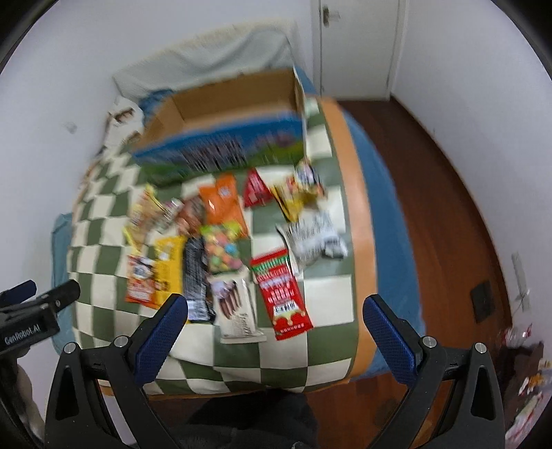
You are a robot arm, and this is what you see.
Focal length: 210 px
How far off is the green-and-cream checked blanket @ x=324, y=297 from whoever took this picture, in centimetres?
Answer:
around 30.7 centimetres
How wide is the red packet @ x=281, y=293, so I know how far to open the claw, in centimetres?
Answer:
around 5.6 centimetres
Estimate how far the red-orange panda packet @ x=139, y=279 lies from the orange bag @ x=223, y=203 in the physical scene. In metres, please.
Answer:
around 0.211 metres
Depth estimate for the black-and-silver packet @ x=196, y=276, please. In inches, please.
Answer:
around 13.0 inches
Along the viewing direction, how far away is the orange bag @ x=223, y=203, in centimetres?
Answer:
around 35.9 centimetres
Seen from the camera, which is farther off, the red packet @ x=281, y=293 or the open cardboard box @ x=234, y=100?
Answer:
the open cardboard box
